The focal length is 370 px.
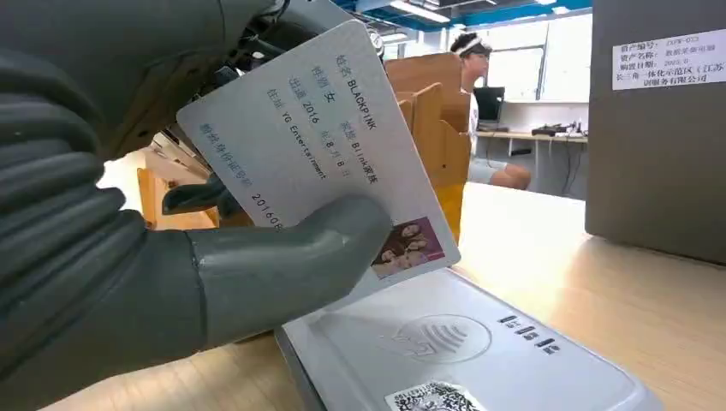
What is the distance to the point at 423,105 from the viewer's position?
21.3 cm
